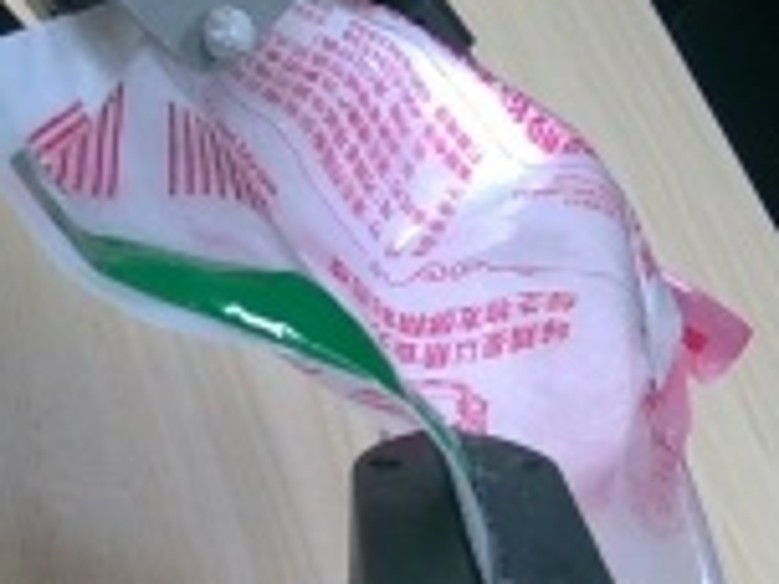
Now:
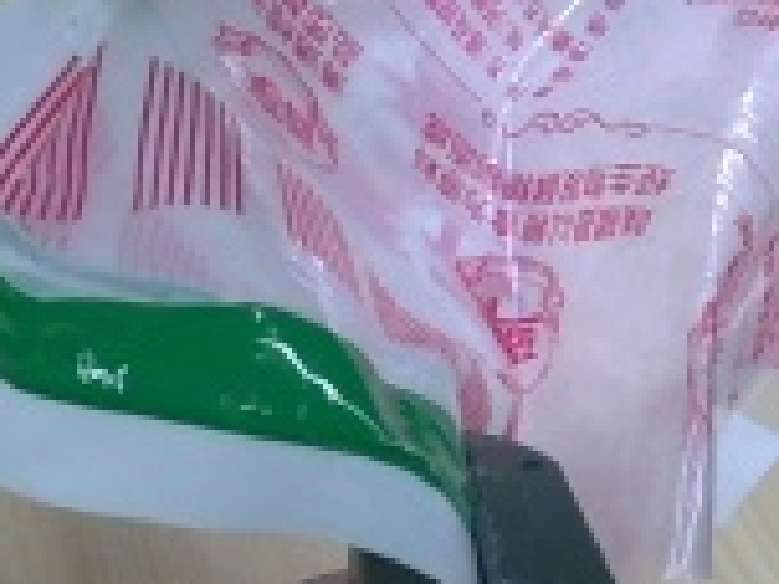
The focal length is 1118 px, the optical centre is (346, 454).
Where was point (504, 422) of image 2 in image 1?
out of view
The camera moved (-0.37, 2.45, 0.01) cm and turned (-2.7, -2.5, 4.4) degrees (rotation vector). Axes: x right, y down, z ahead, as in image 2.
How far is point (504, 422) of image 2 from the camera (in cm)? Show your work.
Match in image 1: out of view, so can't triangulate
Estimated depth ~ 13.8 cm
